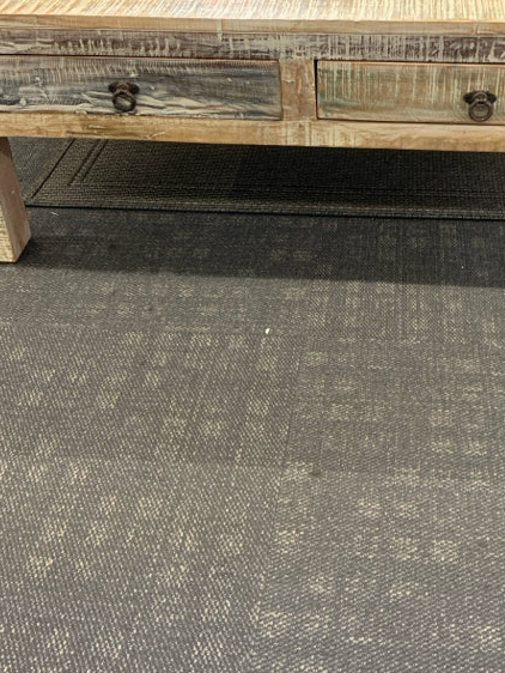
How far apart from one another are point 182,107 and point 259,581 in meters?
0.81

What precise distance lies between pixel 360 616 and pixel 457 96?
83 cm

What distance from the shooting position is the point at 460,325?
5.20ft

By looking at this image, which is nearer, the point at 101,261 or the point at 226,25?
the point at 226,25

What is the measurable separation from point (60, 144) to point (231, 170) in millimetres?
456

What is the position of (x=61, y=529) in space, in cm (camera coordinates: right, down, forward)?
(-27, 27, 132)

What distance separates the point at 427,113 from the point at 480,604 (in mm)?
788

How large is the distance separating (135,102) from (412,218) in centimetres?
62

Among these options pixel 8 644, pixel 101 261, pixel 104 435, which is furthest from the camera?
pixel 101 261

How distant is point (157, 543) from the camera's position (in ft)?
4.22

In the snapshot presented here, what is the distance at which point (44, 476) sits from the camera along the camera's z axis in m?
1.40

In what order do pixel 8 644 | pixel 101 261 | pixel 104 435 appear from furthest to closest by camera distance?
1. pixel 101 261
2. pixel 104 435
3. pixel 8 644

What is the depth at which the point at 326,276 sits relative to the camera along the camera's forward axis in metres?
1.72

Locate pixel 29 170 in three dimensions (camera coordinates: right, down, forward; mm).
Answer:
(-516, -386, 2117)

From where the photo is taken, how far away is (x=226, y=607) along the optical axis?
3.92 ft

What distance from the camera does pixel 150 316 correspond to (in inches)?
65.5

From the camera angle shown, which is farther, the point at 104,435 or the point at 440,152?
the point at 440,152

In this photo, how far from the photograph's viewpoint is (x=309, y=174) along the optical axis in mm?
2020

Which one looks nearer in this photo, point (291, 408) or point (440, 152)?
point (291, 408)

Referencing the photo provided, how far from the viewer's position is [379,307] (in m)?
1.64

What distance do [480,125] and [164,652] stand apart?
0.95 metres

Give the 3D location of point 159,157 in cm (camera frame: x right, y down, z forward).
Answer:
(-22, -42, 212)

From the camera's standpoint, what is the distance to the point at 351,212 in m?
1.88
